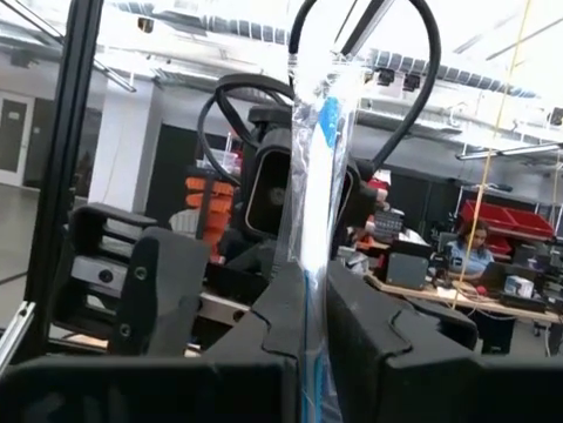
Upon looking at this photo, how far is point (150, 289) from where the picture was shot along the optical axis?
0.468 ft

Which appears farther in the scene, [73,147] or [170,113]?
[170,113]

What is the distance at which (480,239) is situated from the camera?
10.327 feet

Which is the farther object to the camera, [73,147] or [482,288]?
[482,288]

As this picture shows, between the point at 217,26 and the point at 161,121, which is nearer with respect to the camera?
the point at 217,26

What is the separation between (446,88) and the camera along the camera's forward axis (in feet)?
15.009

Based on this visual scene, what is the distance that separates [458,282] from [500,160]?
333.6 centimetres

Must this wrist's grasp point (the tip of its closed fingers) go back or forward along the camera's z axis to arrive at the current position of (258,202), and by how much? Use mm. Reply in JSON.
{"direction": "forward", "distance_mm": 80}

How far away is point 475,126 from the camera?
4832 millimetres

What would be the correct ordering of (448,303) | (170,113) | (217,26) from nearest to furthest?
(448,303) → (217,26) → (170,113)

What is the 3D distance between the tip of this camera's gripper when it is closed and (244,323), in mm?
44

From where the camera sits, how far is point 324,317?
0.091m

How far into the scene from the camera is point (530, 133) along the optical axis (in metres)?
4.784

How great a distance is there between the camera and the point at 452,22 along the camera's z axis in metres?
3.730

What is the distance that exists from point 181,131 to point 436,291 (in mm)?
3487

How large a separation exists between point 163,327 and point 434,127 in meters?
5.229

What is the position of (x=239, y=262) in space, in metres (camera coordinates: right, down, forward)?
(-0.020, 0.024, 0.180)

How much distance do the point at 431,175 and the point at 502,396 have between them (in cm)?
520.7

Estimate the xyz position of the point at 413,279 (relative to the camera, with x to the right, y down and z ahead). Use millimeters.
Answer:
(758, 388, 2189)

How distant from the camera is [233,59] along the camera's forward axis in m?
4.479

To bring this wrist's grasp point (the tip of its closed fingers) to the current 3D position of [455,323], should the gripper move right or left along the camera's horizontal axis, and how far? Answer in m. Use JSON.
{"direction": "right", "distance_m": 0.068}

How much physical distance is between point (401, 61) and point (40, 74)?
4534mm

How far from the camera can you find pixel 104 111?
15.951ft

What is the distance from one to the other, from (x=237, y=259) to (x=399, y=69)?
4556mm

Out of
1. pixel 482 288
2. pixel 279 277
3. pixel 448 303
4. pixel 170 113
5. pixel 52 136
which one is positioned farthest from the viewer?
pixel 170 113

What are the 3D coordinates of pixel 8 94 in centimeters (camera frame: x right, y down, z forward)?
(-356.8, -152.7, 482.4)

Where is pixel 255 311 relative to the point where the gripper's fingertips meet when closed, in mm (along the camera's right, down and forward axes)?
(-13, 1, -36)
